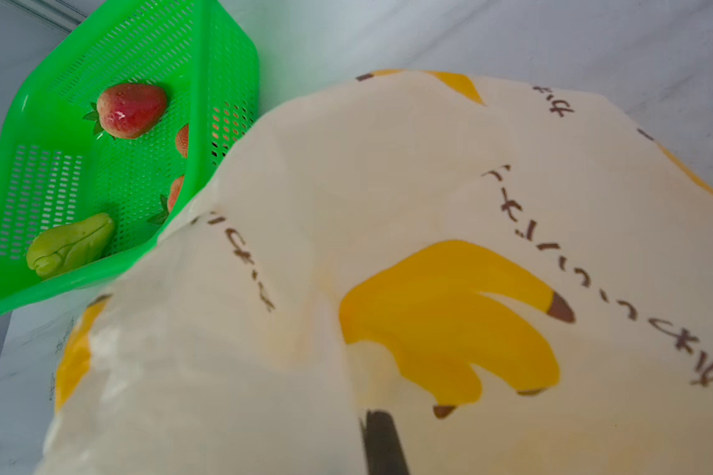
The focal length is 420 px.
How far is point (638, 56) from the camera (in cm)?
23.9
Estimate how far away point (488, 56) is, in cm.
28.9
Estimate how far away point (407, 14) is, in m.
0.336
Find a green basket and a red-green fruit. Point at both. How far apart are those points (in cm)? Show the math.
Green basket: pixel (164, 37), depth ≈ 43.7 cm
Red-green fruit: pixel (130, 105), depth ≈ 46.8 cm
Difference across the image ≈ 7.9 cm
Depth difference = 46.8 - 43.7 = 3.1 cm
Total distance = √(difference across the image² + depth difference²) = √(7.9² + 3.1²) = 8.5 cm
